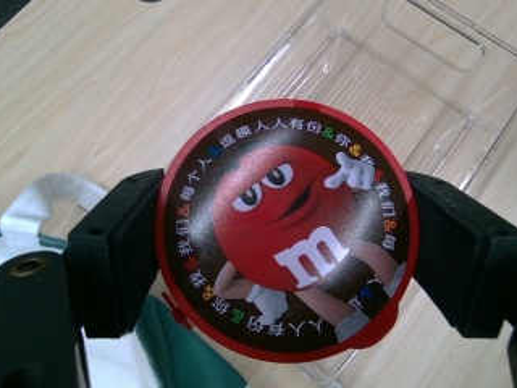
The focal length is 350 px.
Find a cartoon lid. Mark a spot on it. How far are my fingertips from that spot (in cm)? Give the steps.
Where the fingertips would meet: pixel (289, 200), depth ~ 11.2 cm
Cartoon lid: pixel (288, 215), depth ~ 8.7 cm
Forward = object depth - fingertip depth = 8.7 - 11.2 = -2.5 cm
Right of the fingertips ~ -0.2 cm
Down from the fingertips ~ 0.3 cm
Straight-line distance = sqrt(forward**2 + right**2 + down**2) = sqrt((-2.5)**2 + (-0.2)**2 + 0.3**2) = 2.5 cm
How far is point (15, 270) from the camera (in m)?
0.069
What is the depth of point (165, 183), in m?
0.090
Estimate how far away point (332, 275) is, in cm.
8.6
